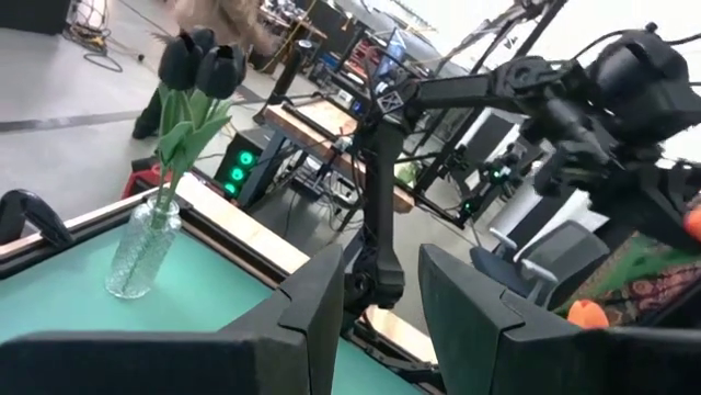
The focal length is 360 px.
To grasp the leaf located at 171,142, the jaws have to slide left.
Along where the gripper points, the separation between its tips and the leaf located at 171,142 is 24.2cm.
